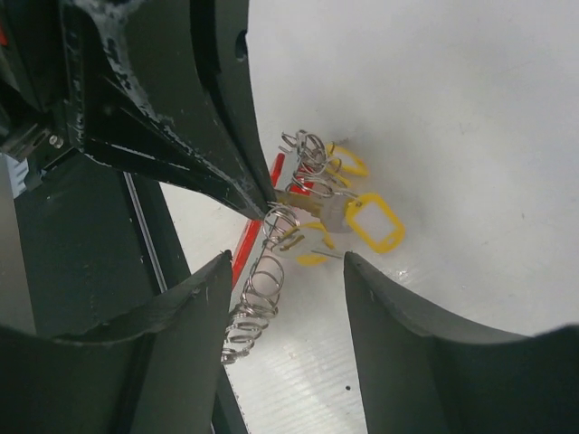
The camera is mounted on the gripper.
Is the gap between the camera and point (x=351, y=76) smaller than 20 centimetres?
no
Please report the distance between the lens and point (x=491, y=95). No need to be exact. Spell it out.
twenty-three centimetres
Along the viewing direction, how far away is point (x=199, y=410)? No need to be exact. Spell it out.
ten centimetres
